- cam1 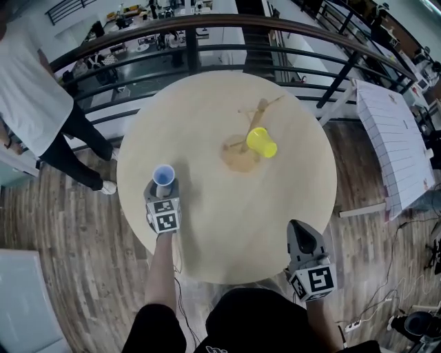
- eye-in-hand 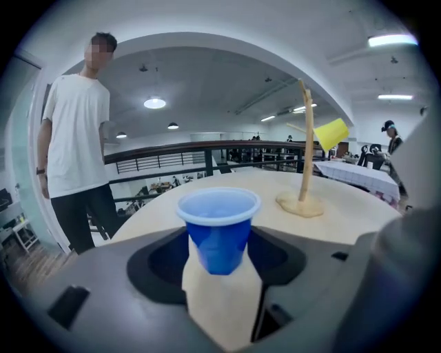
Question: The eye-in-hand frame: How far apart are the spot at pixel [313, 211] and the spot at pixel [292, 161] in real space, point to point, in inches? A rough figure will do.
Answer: 50 inches

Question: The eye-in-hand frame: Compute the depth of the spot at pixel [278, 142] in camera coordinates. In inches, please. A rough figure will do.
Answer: 42 inches

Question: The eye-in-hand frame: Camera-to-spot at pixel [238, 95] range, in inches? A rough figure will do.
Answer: 152 inches

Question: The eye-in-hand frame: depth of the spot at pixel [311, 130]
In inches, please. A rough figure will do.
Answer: 9 inches

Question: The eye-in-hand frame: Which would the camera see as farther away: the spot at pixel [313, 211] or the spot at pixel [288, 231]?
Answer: The spot at pixel [313, 211]

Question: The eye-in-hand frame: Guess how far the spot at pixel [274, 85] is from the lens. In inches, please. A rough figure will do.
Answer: 117 inches

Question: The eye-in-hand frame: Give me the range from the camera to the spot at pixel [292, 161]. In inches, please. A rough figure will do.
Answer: 49 inches

